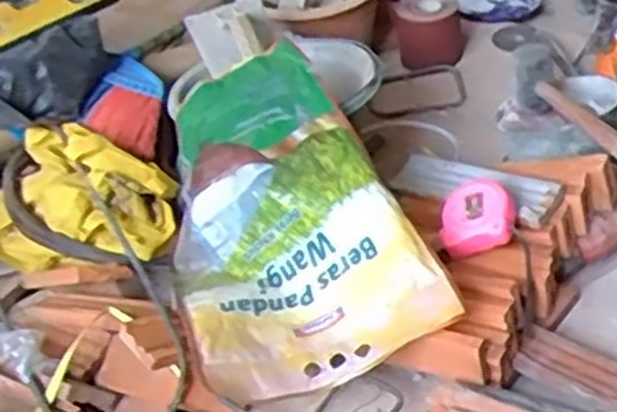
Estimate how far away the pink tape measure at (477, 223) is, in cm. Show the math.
Edges: (477, 178), (477, 253)
Real size ≈ 8.8 cm
Size in the image = 253 − 178 = 75 px
Focal length ≈ 870 px
Depth = focal length × real size ÷ size in the image = 870 × 8.8 ÷ 75 = 102.1 cm
